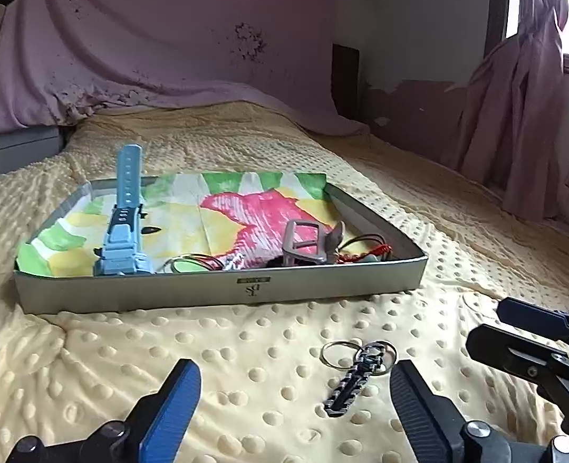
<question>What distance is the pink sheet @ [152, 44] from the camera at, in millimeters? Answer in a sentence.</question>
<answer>The range from the camera to the pink sheet @ [152, 44] is 1247 millimeters.</answer>
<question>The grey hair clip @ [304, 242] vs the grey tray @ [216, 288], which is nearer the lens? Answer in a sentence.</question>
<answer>The grey hair clip @ [304, 242] and the grey tray @ [216, 288] differ in depth, and the closer of them is the grey tray.</answer>
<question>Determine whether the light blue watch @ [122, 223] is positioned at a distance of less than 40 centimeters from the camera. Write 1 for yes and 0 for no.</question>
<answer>1</answer>
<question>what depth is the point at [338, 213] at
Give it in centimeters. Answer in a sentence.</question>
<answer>The distance from the camera to the point at [338, 213] is 43.6 centimeters.</answer>
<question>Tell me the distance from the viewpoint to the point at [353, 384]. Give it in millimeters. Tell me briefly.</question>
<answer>The point at [353, 384] is at a depth of 169 millimeters.</answer>
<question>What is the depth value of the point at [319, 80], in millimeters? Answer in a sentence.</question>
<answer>From the viewpoint of this photo, the point at [319, 80] is 1605 millimeters away.</answer>
